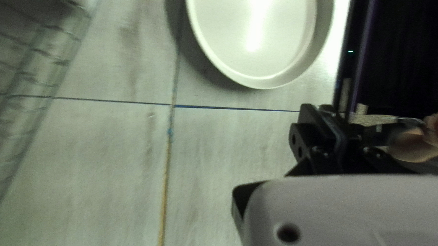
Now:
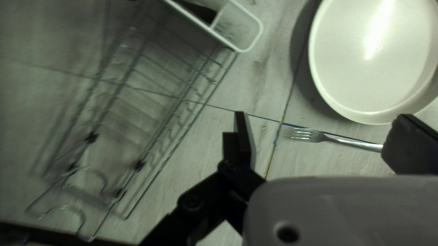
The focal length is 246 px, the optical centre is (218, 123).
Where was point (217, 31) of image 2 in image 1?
out of view
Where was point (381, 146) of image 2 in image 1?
[283, 112]
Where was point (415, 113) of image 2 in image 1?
[306, 71]
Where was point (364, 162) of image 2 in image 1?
[270, 131]
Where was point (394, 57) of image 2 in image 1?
[278, 15]
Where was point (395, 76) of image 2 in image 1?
[283, 36]
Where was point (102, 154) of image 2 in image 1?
out of view
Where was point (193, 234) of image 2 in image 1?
on the gripper
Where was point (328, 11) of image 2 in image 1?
out of view
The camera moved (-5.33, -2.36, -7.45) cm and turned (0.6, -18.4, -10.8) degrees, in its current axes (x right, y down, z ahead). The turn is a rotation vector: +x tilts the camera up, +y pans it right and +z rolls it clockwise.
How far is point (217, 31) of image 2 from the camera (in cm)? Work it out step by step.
Same point in image 1: out of view, so can't triangulate
Depth ≈ 37.3 cm
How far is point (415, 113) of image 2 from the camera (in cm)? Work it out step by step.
Same point in image 1: (306, 71)
Lens distortion: small
Corrected for the turn = (306, 71) rotated by (-0.6, 18.4, 10.8) degrees = (421, 93)
Parallax in y = 93 - 113 = -20 px
Pixels from centre = 93 - 123 = -30 px
Depth = (focal length × move down - pixels from centre × move ahead) / parallax = (246 × (-2.36) - (-30) × (-7.45)) / (-20) = (-580.56 - 223.5) / (-20) = -804.06 / (-20) = 40.2 cm
